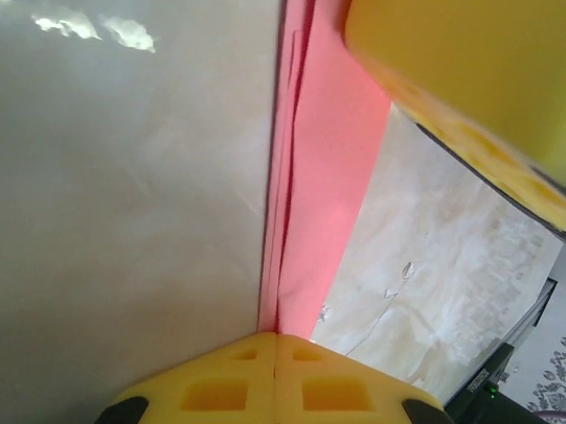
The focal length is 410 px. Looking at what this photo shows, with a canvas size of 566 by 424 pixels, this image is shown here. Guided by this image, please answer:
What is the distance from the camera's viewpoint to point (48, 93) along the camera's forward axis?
1.70 inches

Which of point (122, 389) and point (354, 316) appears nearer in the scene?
point (122, 389)

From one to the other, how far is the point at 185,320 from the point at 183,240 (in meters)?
0.017

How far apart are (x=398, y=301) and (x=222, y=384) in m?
0.092

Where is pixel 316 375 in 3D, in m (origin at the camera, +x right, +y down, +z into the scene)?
(0.006, 0.028, 0.072)

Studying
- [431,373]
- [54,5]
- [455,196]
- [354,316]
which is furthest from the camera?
[431,373]

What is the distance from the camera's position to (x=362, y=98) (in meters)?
0.083

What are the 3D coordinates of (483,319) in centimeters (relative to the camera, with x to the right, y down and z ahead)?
(13.9, 7.4, 28.9)

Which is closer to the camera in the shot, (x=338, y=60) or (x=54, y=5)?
(x=54, y=5)

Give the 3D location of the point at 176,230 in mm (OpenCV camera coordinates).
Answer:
(-16, 3, 63)

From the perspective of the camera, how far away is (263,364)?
75 millimetres

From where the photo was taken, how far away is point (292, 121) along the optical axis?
0.234ft

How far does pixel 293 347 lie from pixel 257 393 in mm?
19

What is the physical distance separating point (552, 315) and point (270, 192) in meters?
0.667

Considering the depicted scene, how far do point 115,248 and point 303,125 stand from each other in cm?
3.8

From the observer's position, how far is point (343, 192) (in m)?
0.092

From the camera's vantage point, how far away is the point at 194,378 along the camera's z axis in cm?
7.0

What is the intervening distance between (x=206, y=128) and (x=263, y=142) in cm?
1.2

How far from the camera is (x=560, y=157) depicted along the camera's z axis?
47mm

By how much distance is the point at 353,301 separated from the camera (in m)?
0.120

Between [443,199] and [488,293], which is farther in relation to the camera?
[488,293]

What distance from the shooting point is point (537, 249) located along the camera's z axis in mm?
339

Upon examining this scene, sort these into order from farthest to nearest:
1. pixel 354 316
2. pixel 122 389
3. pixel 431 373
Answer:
pixel 431 373 → pixel 354 316 → pixel 122 389
